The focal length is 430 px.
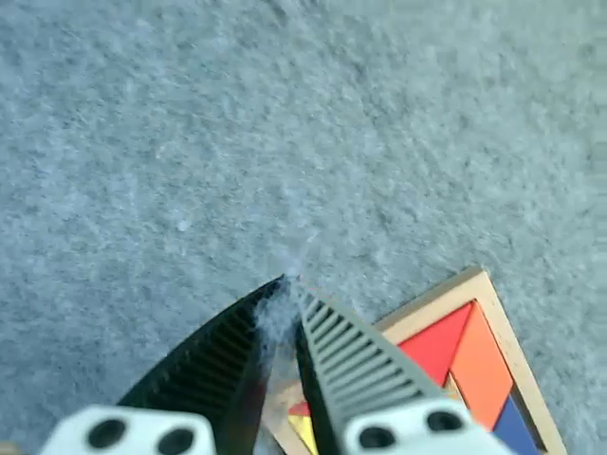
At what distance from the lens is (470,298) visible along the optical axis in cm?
19.3

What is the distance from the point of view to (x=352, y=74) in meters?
0.172

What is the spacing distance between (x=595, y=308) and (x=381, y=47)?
0.168 metres

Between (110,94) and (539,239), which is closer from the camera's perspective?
(110,94)

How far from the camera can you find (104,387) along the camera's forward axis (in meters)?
0.186

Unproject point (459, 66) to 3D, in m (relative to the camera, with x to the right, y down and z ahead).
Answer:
(0.065, -0.066, 0.177)

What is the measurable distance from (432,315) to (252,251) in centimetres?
8.5

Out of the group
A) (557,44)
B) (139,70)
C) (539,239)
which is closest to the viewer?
(139,70)

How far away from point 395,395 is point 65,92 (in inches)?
6.04

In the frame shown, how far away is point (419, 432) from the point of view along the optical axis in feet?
0.233

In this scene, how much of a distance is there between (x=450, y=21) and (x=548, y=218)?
3.95 inches

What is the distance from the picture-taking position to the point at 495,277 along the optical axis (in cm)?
20.4

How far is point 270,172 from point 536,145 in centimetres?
11.9

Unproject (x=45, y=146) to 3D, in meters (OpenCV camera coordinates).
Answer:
(-0.097, -0.030, 0.162)

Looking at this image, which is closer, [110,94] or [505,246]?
[110,94]

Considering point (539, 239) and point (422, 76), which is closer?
point (422, 76)

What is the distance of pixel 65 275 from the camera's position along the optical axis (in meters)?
0.172

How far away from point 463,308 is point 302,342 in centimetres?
11.4

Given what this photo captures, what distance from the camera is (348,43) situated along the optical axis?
0.554ft

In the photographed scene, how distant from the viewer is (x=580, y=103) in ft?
0.624

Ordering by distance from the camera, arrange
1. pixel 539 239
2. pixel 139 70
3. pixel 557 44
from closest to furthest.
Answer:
pixel 139 70
pixel 557 44
pixel 539 239

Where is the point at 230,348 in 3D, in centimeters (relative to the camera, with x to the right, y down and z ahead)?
(-1.7, 2.9, 10.1)

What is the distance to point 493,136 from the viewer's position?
0.614 feet
